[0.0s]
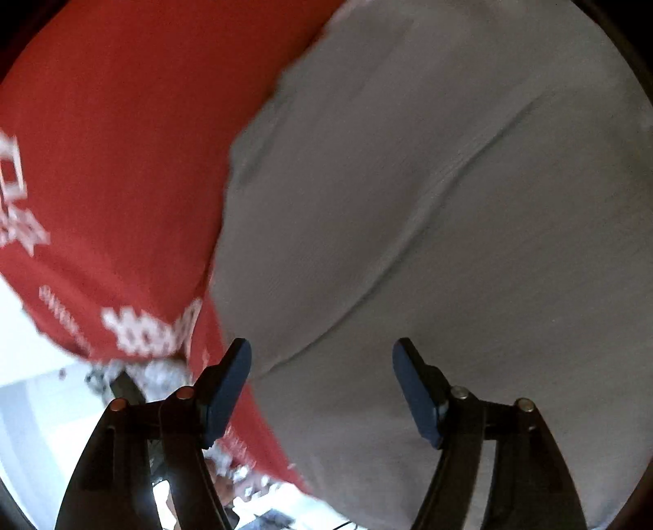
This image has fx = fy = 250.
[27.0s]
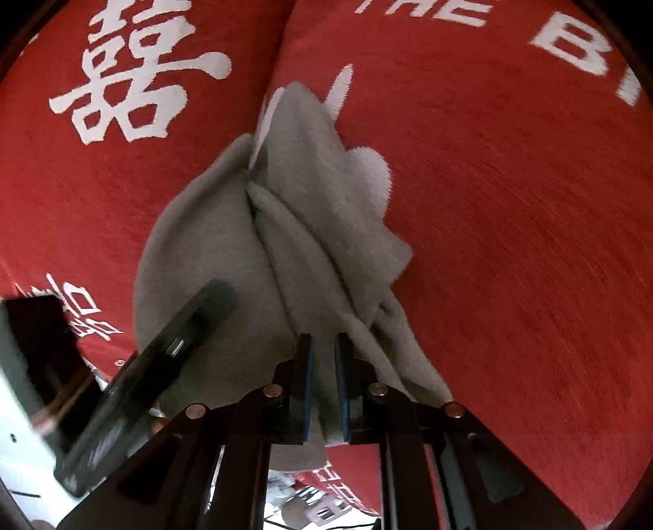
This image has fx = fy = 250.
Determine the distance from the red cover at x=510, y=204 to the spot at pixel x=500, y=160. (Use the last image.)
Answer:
That's roughly 0.8 inches.
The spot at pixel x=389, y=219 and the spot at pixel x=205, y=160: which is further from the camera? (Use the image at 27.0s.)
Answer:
It's the spot at pixel x=205, y=160.
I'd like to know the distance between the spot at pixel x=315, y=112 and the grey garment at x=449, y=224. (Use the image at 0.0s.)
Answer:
Roughly 5.7 inches.
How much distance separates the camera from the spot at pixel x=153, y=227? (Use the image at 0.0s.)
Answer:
About 10.9 inches.
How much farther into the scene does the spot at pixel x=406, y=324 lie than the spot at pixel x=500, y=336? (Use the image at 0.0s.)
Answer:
Around 1.7 inches deeper.
